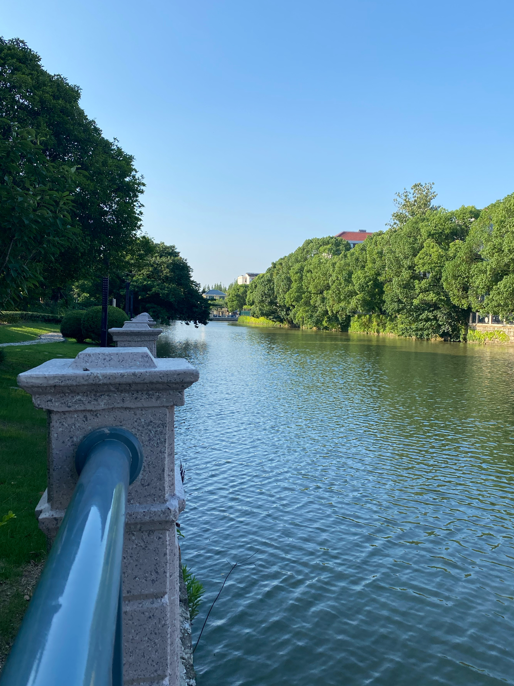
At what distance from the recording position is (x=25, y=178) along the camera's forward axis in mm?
7958

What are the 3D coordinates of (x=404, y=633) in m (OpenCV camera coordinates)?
(1.51, 2.97, 5.71)

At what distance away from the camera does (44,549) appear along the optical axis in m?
5.27

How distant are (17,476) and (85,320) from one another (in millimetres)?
20326

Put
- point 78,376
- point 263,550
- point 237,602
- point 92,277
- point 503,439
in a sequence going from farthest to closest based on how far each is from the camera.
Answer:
point 92,277
point 503,439
point 263,550
point 237,602
point 78,376

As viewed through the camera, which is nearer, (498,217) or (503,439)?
(503,439)

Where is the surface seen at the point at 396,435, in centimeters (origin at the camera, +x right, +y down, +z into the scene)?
(340, 226, 1363)

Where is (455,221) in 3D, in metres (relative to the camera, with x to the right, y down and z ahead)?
(18.04, -11.00, 50.88)

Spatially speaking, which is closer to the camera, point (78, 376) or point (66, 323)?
point (78, 376)

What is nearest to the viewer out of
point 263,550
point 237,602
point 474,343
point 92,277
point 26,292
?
point 237,602

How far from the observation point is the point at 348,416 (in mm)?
15746

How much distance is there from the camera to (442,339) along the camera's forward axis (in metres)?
51.7

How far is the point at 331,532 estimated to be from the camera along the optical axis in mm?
8046

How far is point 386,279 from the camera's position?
192 feet

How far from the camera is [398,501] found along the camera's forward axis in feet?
30.5

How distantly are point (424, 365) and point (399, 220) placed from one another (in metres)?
44.7

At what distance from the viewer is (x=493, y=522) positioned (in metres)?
8.49

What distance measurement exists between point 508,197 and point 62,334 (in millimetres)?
32947

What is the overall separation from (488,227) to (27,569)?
46350 mm

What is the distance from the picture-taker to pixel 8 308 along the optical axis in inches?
395

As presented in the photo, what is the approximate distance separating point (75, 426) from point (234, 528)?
693 centimetres

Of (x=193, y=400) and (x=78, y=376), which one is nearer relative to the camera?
(x=78, y=376)

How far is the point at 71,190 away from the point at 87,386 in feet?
35.2
